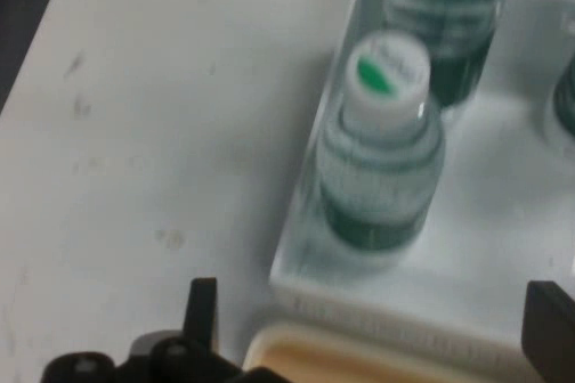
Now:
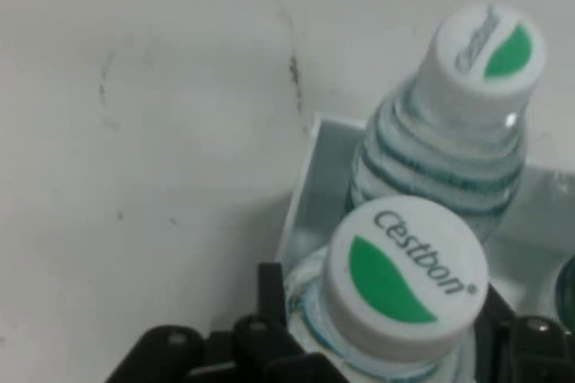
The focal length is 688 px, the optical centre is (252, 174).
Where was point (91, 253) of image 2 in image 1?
[193, 96]
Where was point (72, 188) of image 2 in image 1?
[174, 49]
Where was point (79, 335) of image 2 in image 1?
[188, 154]
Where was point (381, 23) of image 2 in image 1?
out of view
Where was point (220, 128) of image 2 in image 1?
out of view
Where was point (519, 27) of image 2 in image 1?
out of view
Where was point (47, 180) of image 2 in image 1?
[155, 44]
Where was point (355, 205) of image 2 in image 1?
[387, 27]
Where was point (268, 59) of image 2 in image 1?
out of view
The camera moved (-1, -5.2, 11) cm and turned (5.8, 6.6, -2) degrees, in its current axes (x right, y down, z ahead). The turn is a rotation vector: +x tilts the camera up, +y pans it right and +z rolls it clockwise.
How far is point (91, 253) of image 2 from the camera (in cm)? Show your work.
Match in image 1: (193, 96)
Lens distortion: small
Without the rotation = (193, 96) rotated by (-5.8, -6.6, 2) degrees = (114, 162)
Shift in y = 162 - 253 = -91 px
Pixels from centre = 162 - 174 = -12 px
Depth = (focal length * move down - pixels from centre * move ahead) / shift = (688 * (-5.2) - (-12) * 11) / (-91) = (-3577.6 - (-132)) / (-91) = -3445.6 / (-91) = 37.9 cm
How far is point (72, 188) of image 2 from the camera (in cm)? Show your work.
Match in image 1: (174, 49)
Lens distortion: small
Without the rotation = (174, 49) rotated by (-5.8, -6.6, 2) degrees = (97, 114)
Shift in y = 114 - 188 = -74 px
Pixels from centre = 114 - 174 = -60 px
Depth = (focal length * move down - pixels from centre * move ahead) / shift = (688 * (-5.2) - (-60) * 11) / (-74) = (-3577.6 - (-660)) / (-74) = -2917.6 / (-74) = 39.4 cm
